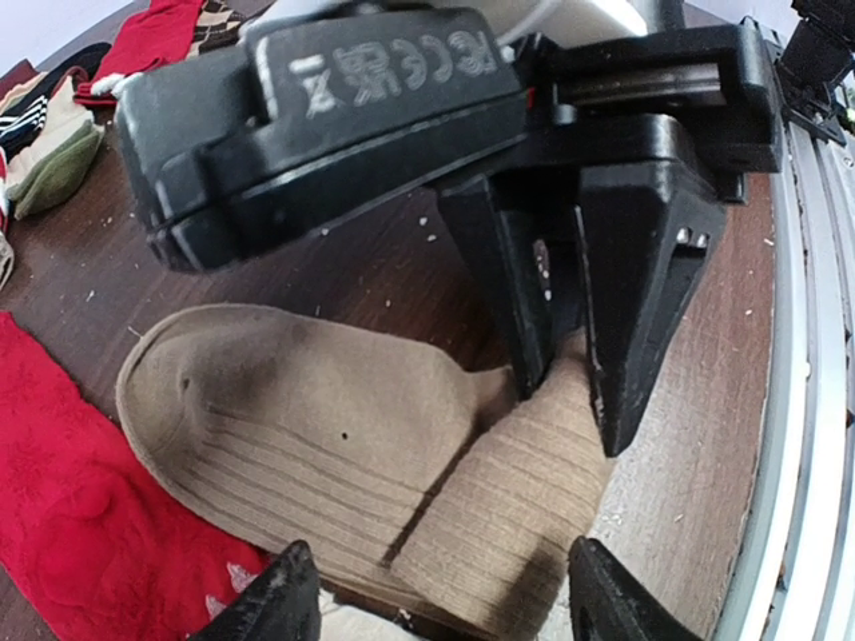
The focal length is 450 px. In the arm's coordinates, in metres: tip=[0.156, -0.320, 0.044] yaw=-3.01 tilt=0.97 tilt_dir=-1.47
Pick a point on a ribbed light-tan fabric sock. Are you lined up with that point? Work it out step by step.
Ribbed light-tan fabric sock: pixel (289, 426)
Spot straight below the gripper: (442, 563)
Error right in the picture ≈ -0.048 m
Error up in the picture ≈ 0.040 m
Picture right, in the arm's axes = (cos(yaw), sin(yaw)) = (cos(-3.01), sin(-3.01)) = (-0.991, -0.131)
Picture up, in the arm's axes = (-sin(yaw), cos(yaw)) = (0.131, -0.991)
Move = error right × picture right + error up × picture up = -0.048 × (-0.991, -0.131) + 0.040 × (0.131, -0.991) = (0.053, -0.033) m
Target = tip + move = (0.156, -0.320) + (0.053, -0.033) = (0.209, -0.353) m
Length of the move = √(0.053² + (-0.033)²) = 0.062 m
Lined up (within 0.02 m)? 0.062 ≥ 0.02, so no
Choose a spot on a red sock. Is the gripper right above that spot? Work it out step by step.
Red sock: pixel (104, 553)
Spot straight below the gripper: (442, 563)
Error right in the picture ≈ -0.108 m
Error up in the picture ≈ -0.011 m (as if seen from straight overhead; perspective puts the point's pixel above the landing spot)
Picture right, in the arm's axes = (cos(yaw), sin(yaw)) = (cos(-3.01), sin(-3.01)) = (-0.991, -0.131)
Picture up, in the arm's axes = (-sin(yaw), cos(yaw)) = (0.131, -0.991)
Move = error right × picture right + error up × picture up = -0.108 × (-0.991, -0.131) + (-0.011) × (0.131, -0.991) = (0.106, 0.025) m
Target = tip + move = (0.156, -0.320) + (0.106, 0.025) = (0.262, -0.295) m
Length of the move = √(0.106² + 0.025²) = 0.109 m
Lined up (within 0.02 m)? 0.109 ≥ 0.02, so no
